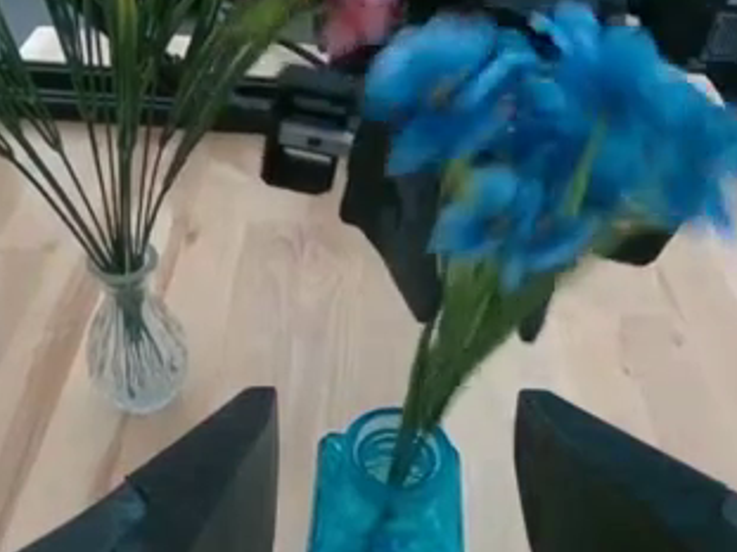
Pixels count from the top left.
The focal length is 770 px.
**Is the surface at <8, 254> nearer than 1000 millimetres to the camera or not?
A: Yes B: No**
A

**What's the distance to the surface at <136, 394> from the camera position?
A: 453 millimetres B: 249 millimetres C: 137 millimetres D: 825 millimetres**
A

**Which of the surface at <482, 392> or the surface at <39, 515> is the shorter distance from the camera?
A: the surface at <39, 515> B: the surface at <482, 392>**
A

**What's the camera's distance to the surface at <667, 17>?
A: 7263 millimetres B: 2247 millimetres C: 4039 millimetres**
B

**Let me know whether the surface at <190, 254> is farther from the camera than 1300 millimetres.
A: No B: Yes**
A

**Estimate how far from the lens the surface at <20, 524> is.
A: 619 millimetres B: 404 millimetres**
B

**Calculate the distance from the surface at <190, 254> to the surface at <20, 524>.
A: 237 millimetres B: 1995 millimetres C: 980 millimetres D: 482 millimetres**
A

